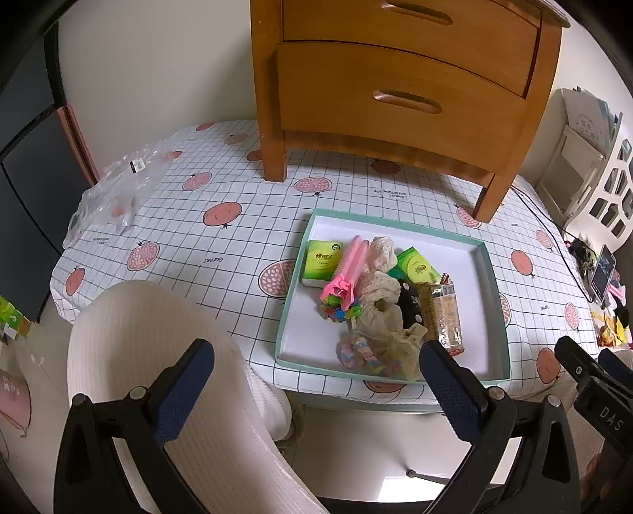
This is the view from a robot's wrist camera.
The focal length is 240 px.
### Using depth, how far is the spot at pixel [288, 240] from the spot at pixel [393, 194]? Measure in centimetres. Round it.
25 cm

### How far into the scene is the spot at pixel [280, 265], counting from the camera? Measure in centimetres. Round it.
35 cm

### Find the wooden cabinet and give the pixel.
[395, 71]

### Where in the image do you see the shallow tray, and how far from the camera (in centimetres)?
[491, 285], 32 cm

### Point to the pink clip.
[346, 272]

